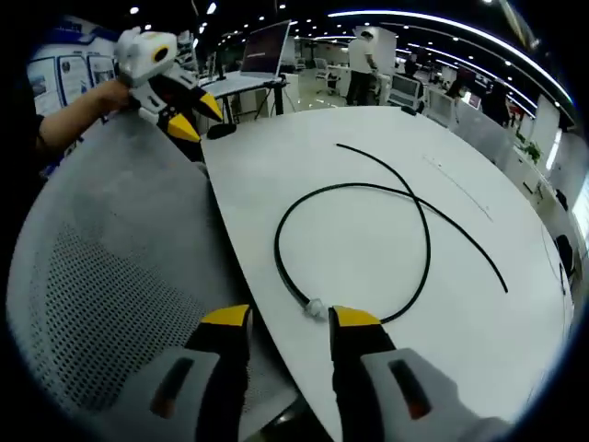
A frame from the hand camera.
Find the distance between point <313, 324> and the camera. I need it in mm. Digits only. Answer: 206
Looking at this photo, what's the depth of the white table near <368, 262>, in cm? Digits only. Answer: 25.9
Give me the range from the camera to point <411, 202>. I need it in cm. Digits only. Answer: 34.2
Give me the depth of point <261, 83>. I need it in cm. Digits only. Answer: 51.6
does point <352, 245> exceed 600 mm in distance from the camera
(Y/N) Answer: N
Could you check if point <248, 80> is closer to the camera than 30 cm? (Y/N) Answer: N
